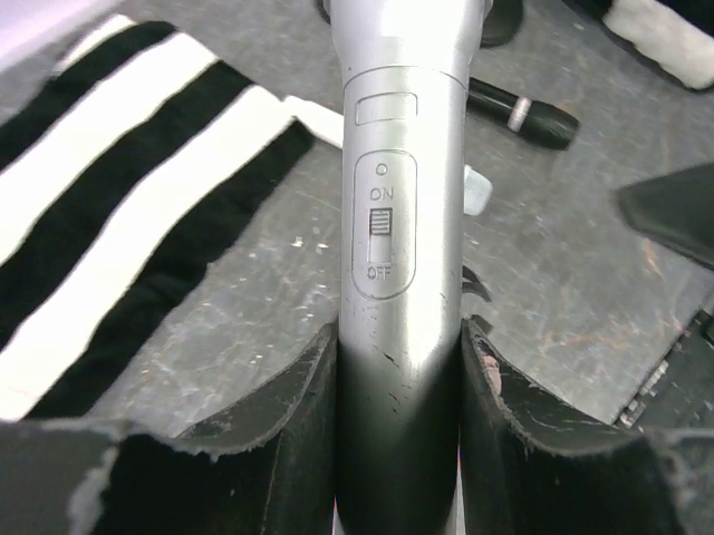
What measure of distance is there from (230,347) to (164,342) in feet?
0.20

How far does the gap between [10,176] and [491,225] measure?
0.46 meters

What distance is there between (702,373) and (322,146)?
1.535 feet

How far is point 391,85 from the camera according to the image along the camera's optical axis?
4.78 inches

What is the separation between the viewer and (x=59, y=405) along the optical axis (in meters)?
0.42

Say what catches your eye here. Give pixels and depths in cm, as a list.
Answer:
- black microphone [517, 109]: 50.8 cm
- silver-grey microphone [399, 211]: 11.8 cm

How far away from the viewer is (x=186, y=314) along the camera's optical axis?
18.68 inches

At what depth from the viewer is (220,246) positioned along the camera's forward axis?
18.64 inches

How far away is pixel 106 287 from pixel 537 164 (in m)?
0.45

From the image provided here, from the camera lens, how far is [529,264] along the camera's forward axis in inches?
19.58

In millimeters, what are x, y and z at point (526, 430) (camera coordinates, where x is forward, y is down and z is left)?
(66, 23, -24)

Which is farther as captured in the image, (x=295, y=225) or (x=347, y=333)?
(x=295, y=225)

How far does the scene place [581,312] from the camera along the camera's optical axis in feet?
1.59

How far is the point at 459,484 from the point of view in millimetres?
122

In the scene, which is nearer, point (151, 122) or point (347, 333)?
point (347, 333)

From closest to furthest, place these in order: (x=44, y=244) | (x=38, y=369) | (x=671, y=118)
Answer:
(x=38, y=369) → (x=44, y=244) → (x=671, y=118)

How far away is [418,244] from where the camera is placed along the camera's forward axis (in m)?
0.12

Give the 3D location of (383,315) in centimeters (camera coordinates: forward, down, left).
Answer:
(11.7, 1.2, -0.7)
